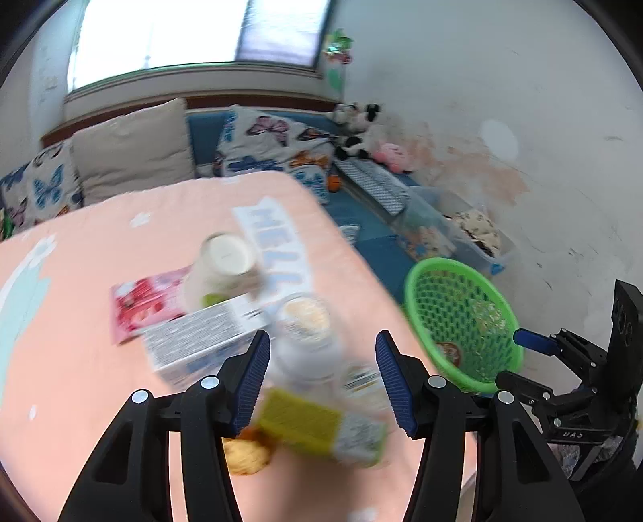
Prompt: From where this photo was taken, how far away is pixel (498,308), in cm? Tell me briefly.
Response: Estimated at 40.8 centimetres.

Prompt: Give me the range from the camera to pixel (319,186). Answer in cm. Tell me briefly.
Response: Around 112.3 centimetres.

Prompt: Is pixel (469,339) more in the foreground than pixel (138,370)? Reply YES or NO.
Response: NO

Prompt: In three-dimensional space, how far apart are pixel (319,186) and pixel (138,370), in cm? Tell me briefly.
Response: I'd say 107.8 centimetres.

